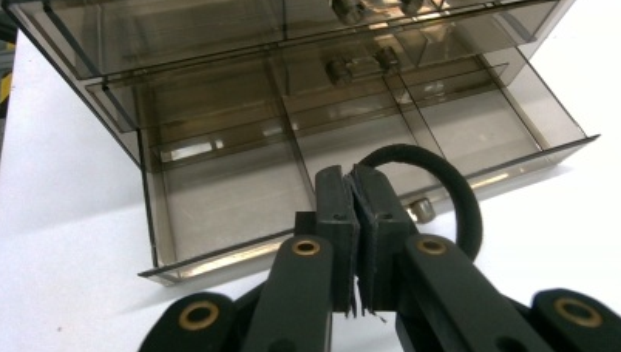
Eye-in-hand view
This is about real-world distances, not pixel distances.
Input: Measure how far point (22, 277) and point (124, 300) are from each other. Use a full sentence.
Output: In the real scene, point (22, 277) and point (124, 300) are separated by 0.051 metres, point to point.
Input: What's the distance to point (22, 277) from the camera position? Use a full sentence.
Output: Along the camera's viewing axis, point (22, 277) is 0.158 metres out.
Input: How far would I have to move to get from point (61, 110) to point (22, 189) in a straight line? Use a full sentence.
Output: The 3D distance between point (61, 110) and point (22, 189) comes to 0.053 metres.
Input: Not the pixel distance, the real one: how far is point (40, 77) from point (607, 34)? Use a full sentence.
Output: As the crow flies, point (40, 77) to point (607, 34) is 0.406 metres.
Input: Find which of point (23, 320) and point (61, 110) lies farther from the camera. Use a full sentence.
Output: In terms of distance to the camera, between point (23, 320) and point (61, 110) the larger belongs to point (61, 110).
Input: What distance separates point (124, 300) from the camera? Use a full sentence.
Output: Looking through the camera, point (124, 300) is about 0.155 metres away.
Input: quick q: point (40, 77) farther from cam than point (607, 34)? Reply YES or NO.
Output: NO
